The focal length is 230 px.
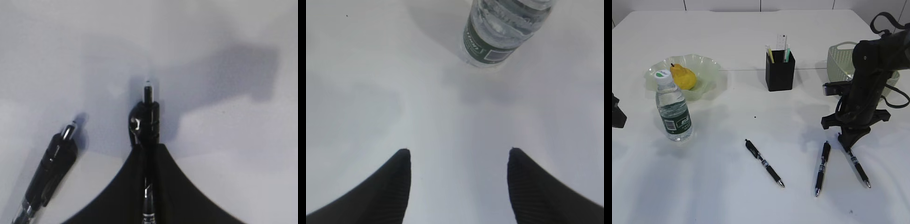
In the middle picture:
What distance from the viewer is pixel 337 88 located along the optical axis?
0.261 meters

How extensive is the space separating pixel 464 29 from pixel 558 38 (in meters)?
0.129

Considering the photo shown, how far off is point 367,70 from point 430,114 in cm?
8.8

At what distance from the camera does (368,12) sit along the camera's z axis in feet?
0.887

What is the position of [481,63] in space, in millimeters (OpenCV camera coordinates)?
(29, -45, 253)

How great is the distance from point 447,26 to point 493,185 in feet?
0.642

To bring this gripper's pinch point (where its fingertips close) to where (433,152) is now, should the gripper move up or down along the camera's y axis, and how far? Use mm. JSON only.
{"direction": "down", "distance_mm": 23}

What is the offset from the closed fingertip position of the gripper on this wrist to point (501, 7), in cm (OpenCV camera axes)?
(2.9, -9.7, 3.4)

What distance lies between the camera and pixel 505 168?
0.269m

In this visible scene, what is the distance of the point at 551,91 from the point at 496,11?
15.9 centimetres

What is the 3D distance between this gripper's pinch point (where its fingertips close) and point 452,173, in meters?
0.150

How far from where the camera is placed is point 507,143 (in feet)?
0.890

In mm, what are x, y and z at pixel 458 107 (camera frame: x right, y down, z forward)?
(4, 3, 270)

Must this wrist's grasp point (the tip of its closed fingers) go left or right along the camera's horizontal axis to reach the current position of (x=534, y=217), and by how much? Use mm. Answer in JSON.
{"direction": "right", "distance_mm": 27}

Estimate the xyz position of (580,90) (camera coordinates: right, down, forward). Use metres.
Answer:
(0.155, -0.018, 0.285)

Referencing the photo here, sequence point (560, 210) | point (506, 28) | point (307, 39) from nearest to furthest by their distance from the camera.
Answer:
point (560, 210) → point (506, 28) → point (307, 39)

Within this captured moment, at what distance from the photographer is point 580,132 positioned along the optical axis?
0.280 meters

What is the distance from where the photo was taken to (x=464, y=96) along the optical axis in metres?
0.272

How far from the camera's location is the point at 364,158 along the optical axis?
257 mm

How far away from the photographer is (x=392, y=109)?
0.864 ft

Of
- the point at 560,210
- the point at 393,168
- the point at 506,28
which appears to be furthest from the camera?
the point at 506,28

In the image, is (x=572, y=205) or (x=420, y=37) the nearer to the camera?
(x=572, y=205)

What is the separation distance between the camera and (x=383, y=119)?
0.262 metres

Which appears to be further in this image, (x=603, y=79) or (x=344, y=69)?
(x=603, y=79)

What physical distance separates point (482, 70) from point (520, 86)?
0.051m

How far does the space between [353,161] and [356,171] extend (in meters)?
0.011

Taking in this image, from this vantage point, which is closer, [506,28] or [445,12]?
[506,28]
